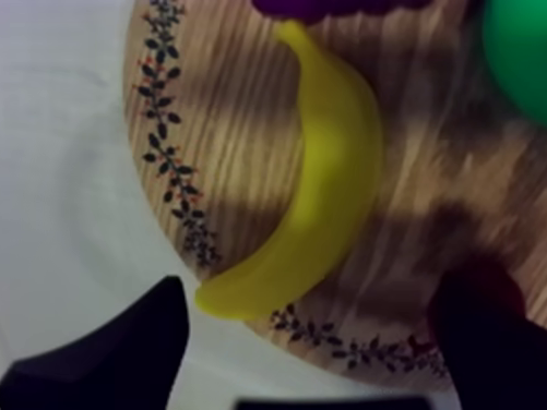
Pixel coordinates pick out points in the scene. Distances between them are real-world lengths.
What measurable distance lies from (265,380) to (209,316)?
0.204 ft

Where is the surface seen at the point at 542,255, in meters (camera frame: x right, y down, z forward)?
(0.143, 0.027, 0.191)

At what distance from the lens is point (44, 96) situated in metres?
0.243

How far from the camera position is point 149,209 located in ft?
0.822

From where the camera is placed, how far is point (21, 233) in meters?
0.300

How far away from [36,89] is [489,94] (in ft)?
0.886

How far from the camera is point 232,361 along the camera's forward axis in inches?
11.08

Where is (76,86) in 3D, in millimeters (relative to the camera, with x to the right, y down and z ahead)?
(-122, -73, 233)

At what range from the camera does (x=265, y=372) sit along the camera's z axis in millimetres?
276

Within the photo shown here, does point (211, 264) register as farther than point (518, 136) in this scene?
Yes

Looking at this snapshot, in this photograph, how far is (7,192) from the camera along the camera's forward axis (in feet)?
0.943

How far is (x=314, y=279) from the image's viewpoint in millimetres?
193

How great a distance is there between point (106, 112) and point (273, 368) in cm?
19.7

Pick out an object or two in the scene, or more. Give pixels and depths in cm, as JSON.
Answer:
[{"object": "banana", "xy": [328, 175], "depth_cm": 17.5}]

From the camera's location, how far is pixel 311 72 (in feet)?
0.556

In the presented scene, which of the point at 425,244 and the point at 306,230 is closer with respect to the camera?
the point at 306,230

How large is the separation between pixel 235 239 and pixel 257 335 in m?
0.074
